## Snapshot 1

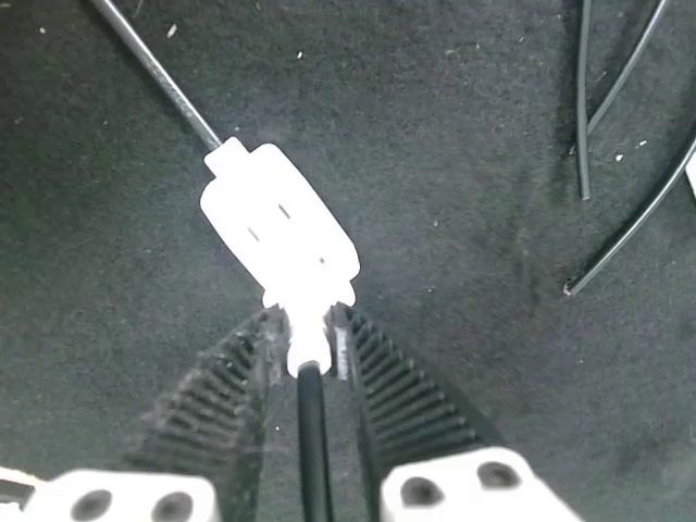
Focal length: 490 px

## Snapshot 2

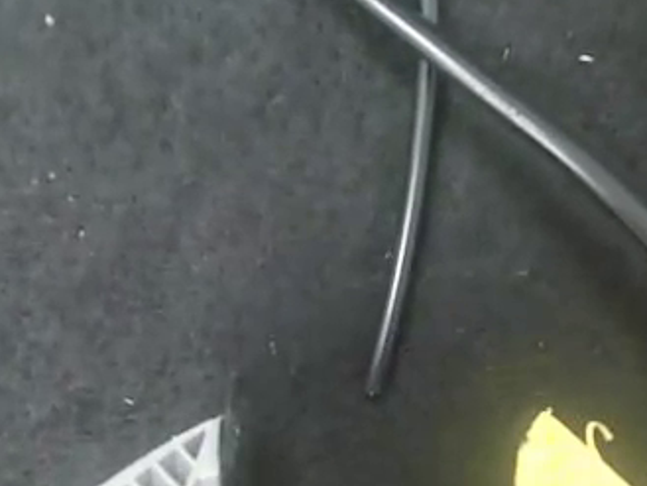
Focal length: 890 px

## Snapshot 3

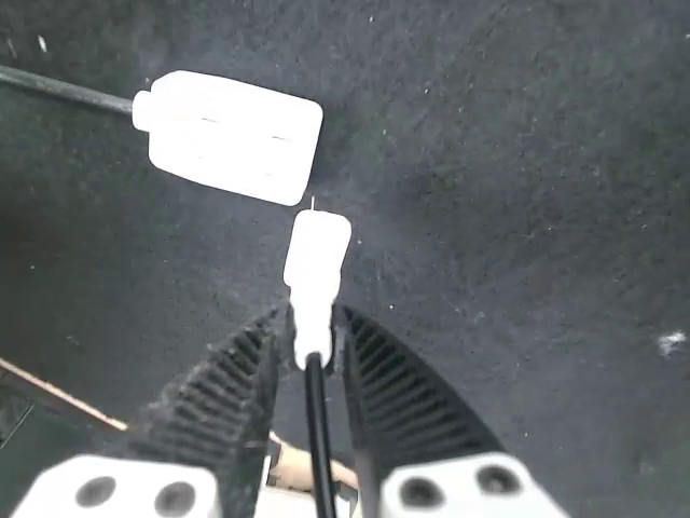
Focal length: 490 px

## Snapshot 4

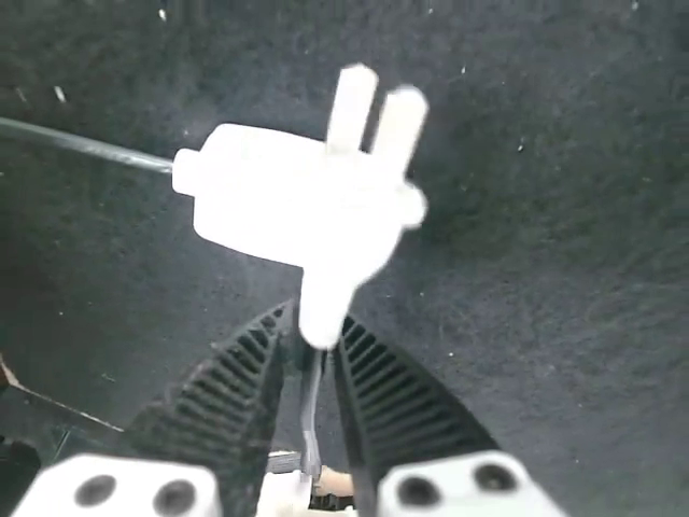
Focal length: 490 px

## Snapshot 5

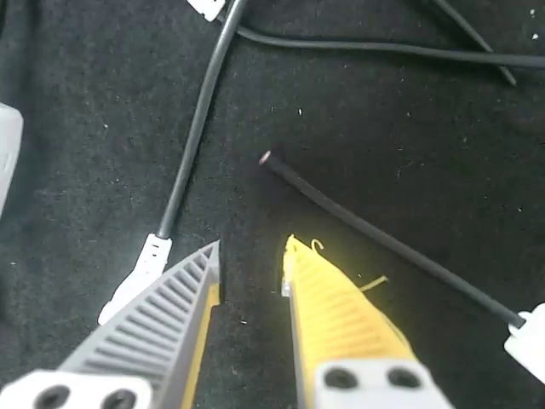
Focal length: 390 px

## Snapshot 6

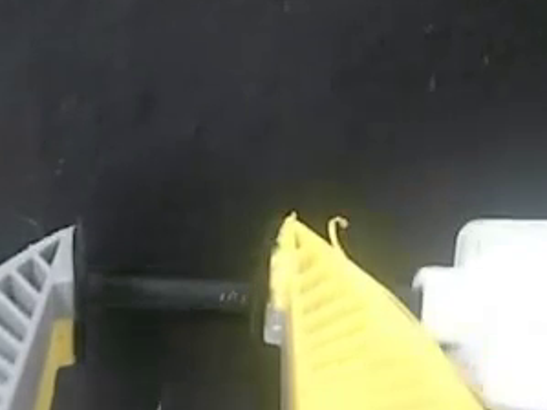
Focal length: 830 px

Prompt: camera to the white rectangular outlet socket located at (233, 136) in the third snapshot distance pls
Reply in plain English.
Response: The depth is 14.5 cm.

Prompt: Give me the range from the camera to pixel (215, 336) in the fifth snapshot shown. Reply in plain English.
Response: 16.7 cm.

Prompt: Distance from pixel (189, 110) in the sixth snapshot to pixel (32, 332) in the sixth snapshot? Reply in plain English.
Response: roughly 5.5 cm

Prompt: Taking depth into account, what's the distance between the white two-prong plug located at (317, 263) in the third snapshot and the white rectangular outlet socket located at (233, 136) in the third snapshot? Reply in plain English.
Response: Approximately 5.0 cm.

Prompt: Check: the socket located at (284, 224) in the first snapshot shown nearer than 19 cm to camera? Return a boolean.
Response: True

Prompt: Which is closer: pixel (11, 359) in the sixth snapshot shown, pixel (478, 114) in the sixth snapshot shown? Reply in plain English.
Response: Pixel (11, 359) in the sixth snapshot shown is in front.

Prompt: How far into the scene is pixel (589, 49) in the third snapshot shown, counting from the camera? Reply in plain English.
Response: Somewhere near 14.2 cm.

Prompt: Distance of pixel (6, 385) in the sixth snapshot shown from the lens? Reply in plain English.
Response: Pixel (6, 385) in the sixth snapshot shown sits about 8.8 cm away.

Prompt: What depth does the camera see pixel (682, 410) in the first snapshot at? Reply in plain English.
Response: It's roughly 21.7 cm from the lens.

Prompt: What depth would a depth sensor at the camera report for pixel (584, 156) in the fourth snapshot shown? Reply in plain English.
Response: About 12.7 cm.

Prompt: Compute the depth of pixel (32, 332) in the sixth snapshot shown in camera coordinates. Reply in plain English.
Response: 9.5 cm, roughly.

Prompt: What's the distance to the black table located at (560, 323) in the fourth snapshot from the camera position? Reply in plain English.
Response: About 16.5 cm.

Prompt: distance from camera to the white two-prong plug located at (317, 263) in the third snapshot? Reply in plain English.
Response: Estimated at 12.2 cm.

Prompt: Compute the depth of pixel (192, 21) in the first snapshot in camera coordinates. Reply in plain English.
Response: Pixel (192, 21) in the first snapshot sits about 14.1 cm away.

